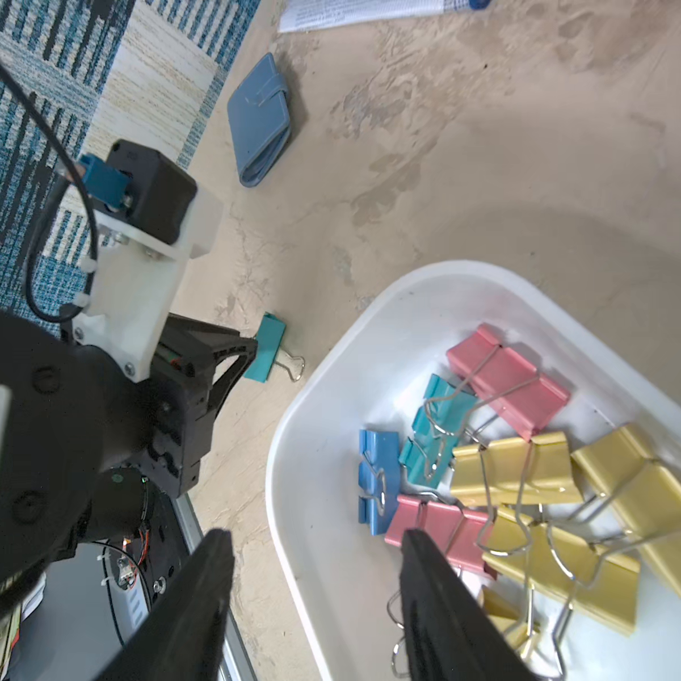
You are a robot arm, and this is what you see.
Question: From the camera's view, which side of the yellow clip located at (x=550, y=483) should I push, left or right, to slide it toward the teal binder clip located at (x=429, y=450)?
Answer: right

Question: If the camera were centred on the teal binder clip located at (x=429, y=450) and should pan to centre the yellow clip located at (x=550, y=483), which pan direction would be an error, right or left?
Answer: left

